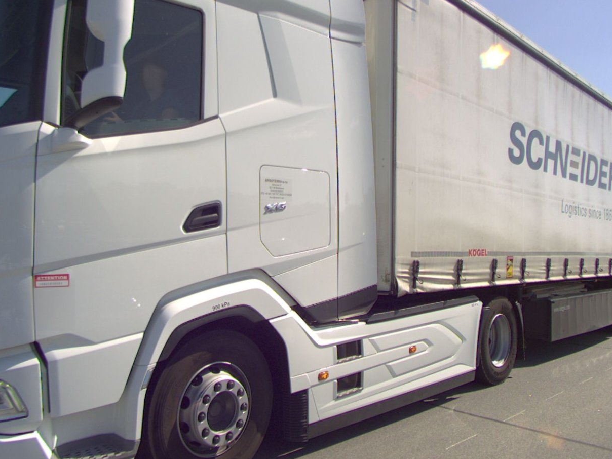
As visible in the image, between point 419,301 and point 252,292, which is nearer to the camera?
point 252,292

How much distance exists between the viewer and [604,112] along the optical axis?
872 centimetres

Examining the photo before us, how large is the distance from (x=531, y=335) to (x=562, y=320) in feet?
1.57

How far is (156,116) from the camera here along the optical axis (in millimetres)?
2870

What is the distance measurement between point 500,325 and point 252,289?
4.20m

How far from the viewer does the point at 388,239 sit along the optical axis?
444 centimetres

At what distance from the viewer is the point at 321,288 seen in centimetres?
381

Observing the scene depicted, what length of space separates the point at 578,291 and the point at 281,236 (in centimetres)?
701

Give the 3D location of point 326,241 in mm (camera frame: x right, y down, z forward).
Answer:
(147, 92, 3872)

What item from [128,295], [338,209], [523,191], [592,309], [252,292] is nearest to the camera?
[128,295]

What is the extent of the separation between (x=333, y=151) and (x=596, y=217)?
6140 millimetres

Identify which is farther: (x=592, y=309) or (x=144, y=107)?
(x=592, y=309)

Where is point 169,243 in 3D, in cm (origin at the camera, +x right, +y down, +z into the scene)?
(-81, 8, 291)

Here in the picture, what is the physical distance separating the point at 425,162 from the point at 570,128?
12.5ft

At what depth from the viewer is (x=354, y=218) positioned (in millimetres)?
4136

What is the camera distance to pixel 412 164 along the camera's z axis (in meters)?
4.74

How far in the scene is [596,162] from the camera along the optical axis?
330 inches

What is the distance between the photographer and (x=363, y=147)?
424cm

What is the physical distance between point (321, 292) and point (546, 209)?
439 centimetres

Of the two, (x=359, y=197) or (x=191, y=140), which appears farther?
(x=359, y=197)

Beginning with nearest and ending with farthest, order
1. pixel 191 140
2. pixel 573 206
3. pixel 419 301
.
pixel 191 140 → pixel 419 301 → pixel 573 206

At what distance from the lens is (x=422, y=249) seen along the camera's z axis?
4732 millimetres

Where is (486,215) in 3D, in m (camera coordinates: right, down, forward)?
(1.91, -0.14, 5.65)
